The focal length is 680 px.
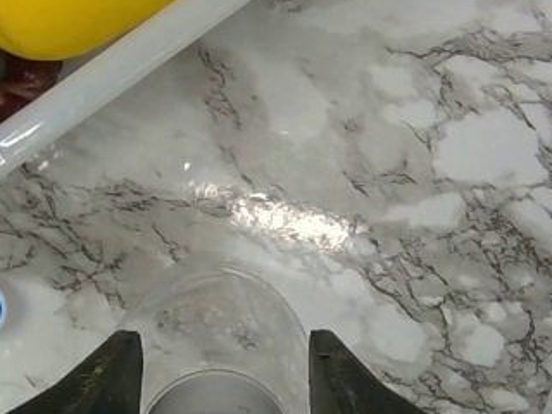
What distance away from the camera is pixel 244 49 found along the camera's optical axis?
13.10 inches

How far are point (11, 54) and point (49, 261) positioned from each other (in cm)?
10.2

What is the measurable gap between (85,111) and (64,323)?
0.14 m

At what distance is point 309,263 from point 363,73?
0.10 meters

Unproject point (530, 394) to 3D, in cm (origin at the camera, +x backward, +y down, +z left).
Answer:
(-34.5, 9.6, -13.1)

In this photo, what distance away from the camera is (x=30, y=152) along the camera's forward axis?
220mm

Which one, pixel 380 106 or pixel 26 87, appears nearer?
pixel 26 87

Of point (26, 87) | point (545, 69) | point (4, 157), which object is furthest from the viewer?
point (545, 69)

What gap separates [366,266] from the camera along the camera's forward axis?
33.7 cm

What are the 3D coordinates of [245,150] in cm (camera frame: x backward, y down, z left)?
(-33.2, -2.7, 1.5)

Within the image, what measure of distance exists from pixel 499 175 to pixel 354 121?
3.09 inches

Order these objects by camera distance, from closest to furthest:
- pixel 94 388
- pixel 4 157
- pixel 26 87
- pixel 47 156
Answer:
pixel 94 388 → pixel 4 157 → pixel 26 87 → pixel 47 156

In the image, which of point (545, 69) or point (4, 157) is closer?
point (4, 157)

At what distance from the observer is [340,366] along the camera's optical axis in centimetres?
11.6

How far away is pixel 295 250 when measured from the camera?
333mm

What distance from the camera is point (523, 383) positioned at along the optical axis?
13.59 inches

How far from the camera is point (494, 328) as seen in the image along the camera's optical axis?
34.4cm

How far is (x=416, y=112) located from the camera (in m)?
0.34

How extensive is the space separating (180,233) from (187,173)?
0.03 m

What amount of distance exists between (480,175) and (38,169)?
21.7cm

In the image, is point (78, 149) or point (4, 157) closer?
point (4, 157)

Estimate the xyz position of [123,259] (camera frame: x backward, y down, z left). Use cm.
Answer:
(-32.4, 2.6, 7.4)

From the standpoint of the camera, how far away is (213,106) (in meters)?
0.33
